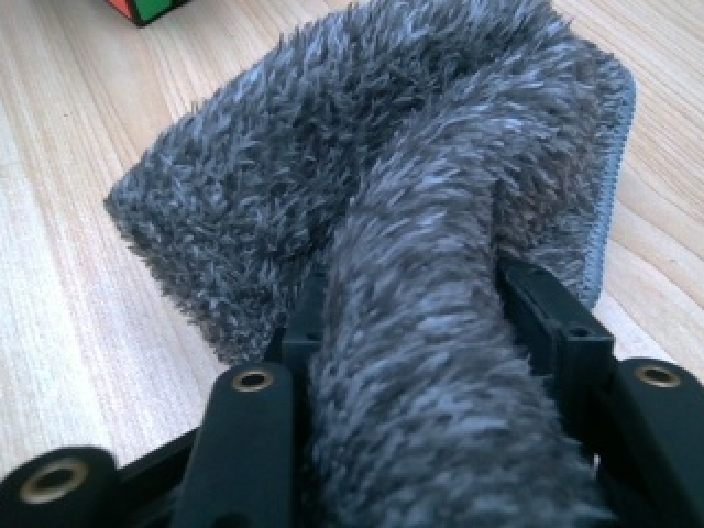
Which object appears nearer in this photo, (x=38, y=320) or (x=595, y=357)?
(x=595, y=357)

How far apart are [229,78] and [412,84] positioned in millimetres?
106

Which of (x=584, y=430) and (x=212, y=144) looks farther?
(x=212, y=144)

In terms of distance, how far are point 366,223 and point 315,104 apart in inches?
1.09

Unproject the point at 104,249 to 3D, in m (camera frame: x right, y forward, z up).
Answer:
(-0.072, 0.145, 0.004)

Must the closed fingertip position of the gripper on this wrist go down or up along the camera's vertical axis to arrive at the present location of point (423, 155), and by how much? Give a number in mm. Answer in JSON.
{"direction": "up", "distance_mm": 27}

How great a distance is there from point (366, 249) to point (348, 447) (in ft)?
0.105

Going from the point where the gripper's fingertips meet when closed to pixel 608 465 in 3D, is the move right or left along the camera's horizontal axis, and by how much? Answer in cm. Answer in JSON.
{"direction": "right", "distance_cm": 2.0}

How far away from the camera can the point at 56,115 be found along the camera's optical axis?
17.2 centimetres

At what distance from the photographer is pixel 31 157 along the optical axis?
0.535 ft

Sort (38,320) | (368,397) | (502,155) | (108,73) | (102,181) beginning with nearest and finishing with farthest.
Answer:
(368,397) → (502,155) → (38,320) → (102,181) → (108,73)

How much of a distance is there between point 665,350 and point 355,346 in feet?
0.336

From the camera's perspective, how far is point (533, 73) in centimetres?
9.3

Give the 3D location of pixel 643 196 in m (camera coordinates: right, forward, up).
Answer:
(0.095, 0.149, 0.022)

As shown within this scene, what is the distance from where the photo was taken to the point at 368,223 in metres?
0.084

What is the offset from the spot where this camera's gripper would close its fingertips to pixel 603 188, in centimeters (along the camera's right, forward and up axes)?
(4.6, 0.3, 2.5)

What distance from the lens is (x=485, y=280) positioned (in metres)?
0.076

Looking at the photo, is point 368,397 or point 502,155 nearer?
point 368,397

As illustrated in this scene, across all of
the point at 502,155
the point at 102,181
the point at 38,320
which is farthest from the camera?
the point at 102,181

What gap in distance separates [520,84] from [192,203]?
0.225 feet

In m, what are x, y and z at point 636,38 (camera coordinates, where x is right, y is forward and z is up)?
(0.117, 0.187, 0.093)

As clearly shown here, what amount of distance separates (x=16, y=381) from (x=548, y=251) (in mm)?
136

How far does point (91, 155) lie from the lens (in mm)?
163

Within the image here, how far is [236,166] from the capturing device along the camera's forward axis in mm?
94

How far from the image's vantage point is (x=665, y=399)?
0.060 m

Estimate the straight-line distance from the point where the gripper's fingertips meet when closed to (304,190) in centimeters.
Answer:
3.7

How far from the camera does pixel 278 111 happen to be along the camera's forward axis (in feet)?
0.308
